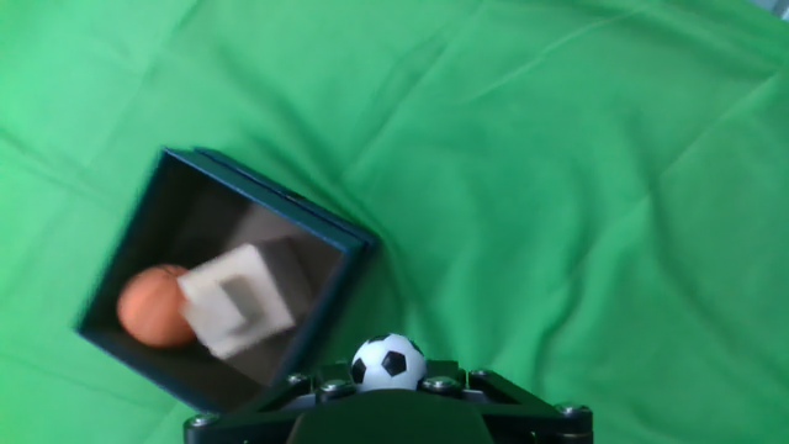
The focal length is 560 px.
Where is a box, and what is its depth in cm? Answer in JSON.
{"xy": [212, 209], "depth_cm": 43.9}
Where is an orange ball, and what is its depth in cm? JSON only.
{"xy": [152, 300], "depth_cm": 38.7}
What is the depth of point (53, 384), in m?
0.473
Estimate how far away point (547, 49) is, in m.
0.401
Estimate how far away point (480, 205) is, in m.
0.413
